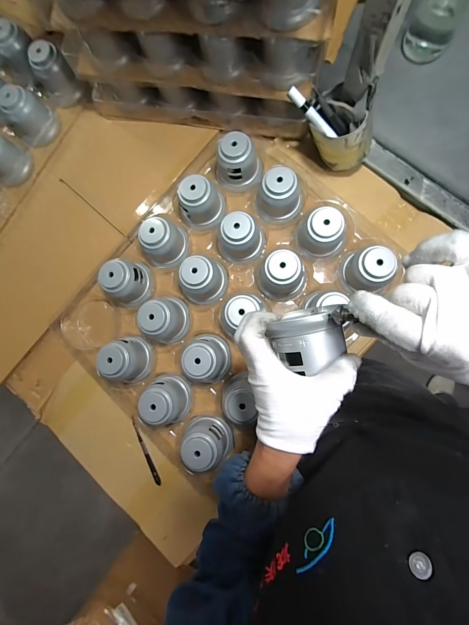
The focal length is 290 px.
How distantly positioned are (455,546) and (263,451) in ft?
0.491

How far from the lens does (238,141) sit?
1.662 feet

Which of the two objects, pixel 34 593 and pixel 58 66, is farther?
pixel 34 593

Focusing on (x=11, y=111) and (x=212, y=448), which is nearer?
(x=212, y=448)

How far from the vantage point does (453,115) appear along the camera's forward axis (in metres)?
0.551

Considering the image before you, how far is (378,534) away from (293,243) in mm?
450

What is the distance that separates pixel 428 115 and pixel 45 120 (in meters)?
0.779

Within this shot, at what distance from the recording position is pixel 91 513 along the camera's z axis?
1351 mm

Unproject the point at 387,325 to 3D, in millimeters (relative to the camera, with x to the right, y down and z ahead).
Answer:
(104, 9, 195)

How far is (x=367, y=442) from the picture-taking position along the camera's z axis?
0.287m

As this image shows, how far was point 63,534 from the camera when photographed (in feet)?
4.358

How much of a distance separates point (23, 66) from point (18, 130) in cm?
14.4

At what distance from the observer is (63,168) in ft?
2.058

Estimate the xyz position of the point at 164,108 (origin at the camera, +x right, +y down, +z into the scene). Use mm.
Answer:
(-141, -410, 580)

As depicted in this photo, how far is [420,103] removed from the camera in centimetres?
55.9

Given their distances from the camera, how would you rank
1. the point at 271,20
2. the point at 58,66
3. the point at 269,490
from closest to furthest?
the point at 269,490 < the point at 271,20 < the point at 58,66

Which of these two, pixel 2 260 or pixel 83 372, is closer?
pixel 83 372

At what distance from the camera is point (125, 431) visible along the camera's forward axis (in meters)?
0.564

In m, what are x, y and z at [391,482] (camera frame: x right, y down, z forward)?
(0.119, 0.129, 0.219)

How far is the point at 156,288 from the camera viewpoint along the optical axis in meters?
0.577

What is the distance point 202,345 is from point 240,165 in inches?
13.06

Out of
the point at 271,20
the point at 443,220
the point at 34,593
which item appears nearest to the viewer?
the point at 271,20

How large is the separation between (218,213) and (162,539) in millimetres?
630
